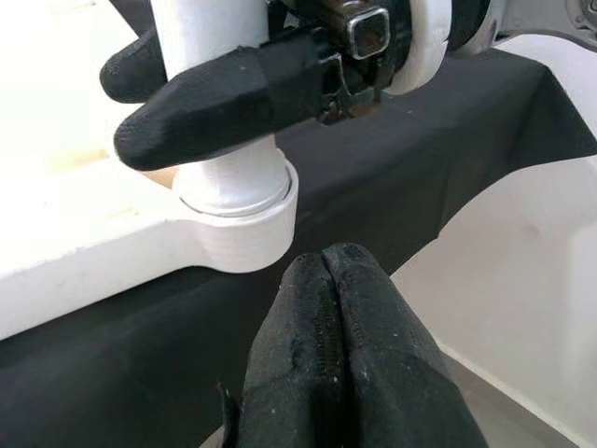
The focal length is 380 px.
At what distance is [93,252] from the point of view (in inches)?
6.96

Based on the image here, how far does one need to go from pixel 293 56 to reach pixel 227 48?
21 mm

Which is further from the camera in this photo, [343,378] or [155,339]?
[155,339]

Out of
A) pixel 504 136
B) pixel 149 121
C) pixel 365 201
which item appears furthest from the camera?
pixel 504 136

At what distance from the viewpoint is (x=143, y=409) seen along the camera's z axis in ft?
0.644

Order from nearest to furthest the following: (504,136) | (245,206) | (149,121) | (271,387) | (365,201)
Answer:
(271,387)
(149,121)
(245,206)
(365,201)
(504,136)

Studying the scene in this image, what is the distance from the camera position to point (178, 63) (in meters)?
0.116

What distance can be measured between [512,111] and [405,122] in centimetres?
14.1

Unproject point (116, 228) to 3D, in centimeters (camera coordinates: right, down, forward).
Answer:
(-8.8, 0.2, 18.0)

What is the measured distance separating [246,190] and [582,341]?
0.702 metres

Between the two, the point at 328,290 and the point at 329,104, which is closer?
the point at 328,290

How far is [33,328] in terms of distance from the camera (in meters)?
0.185

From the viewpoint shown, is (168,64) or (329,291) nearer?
(329,291)

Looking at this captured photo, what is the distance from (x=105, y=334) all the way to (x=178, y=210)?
2.75 inches

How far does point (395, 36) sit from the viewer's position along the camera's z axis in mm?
112

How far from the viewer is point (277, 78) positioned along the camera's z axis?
104 millimetres

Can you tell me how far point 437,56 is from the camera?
0.120 metres

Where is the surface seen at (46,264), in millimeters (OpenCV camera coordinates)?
(-116, 19, 171)

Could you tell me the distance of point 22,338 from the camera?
7.10 inches

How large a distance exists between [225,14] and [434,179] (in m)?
0.257

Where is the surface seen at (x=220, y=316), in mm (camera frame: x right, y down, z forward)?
(-44, 51, 207)

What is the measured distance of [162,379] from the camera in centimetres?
19.8

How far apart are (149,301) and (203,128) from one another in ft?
0.412
